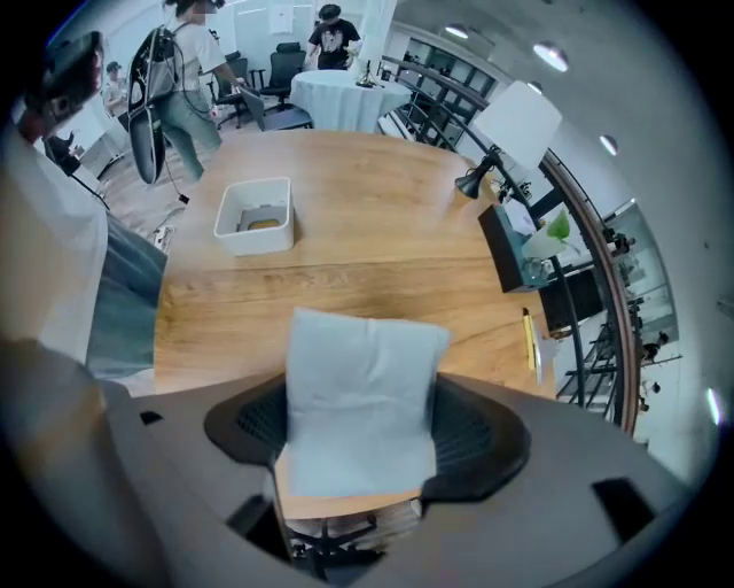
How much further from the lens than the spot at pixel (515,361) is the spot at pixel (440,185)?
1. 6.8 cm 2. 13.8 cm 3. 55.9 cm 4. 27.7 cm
2
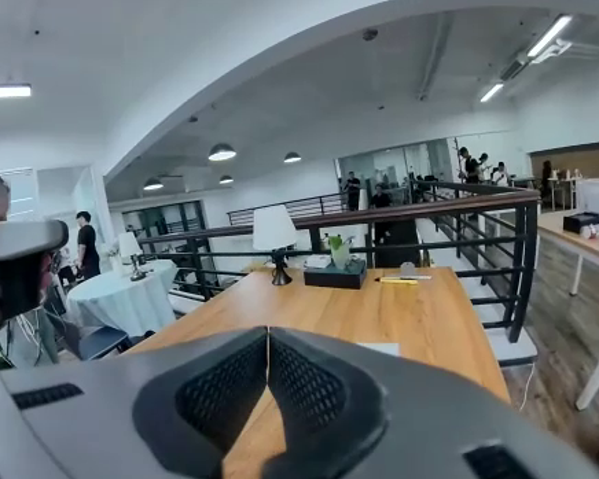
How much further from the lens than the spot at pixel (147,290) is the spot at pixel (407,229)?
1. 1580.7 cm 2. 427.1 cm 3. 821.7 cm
2
